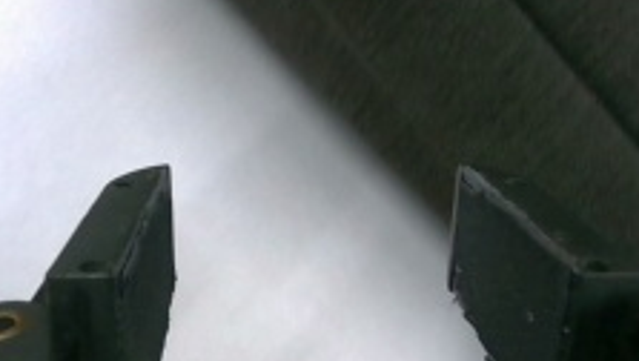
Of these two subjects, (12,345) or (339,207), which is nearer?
(12,345)

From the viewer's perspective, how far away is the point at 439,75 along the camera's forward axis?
18.1cm

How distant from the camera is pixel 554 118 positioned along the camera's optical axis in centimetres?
17.5

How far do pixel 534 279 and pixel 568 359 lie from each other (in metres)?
0.011

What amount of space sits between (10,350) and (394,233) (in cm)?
16.9

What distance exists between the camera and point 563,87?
174 mm

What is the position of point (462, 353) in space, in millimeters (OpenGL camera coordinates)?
(46, -56, -207)

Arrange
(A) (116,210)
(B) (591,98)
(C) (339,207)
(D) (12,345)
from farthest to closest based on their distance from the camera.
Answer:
(C) (339,207) → (B) (591,98) → (A) (116,210) → (D) (12,345)

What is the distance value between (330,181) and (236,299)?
0.056 m

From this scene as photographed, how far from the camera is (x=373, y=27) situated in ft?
0.598

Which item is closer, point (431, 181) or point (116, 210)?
point (116, 210)

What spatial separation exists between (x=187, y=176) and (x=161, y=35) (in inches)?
2.50

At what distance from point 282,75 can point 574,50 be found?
0.109 metres

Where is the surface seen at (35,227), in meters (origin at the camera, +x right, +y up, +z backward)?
(-0.093, -0.016, -0.196)

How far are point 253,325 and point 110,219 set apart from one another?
11.9 cm

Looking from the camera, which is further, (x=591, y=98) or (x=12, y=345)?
(x=591, y=98)

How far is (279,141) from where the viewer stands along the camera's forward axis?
229 mm

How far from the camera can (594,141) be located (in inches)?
6.91

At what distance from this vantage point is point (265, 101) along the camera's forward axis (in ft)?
0.775

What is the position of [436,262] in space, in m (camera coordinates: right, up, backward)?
(0.040, -0.028, -0.220)

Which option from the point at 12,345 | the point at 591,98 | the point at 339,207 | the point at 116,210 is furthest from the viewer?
the point at 339,207

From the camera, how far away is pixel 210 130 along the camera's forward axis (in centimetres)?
22.6

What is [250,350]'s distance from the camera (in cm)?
19.3
